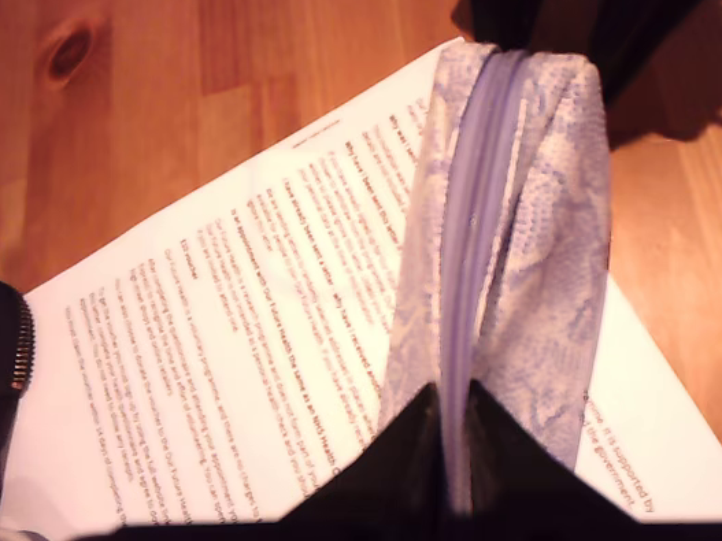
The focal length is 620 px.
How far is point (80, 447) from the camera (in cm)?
24.2
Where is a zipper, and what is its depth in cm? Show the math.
Pixel: (471, 260)
Endpoints: (443, 470), (497, 51)
Size in the image = sqrt((497 - 443)**2 + (470 - 51)**2) = 422 px
Actual size ~ 9.7 cm
Depth = focal length * actual size / size in the image = 620 * 9.7 / 422 = 14.3 cm
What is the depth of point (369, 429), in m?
0.213
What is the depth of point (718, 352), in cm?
19.4
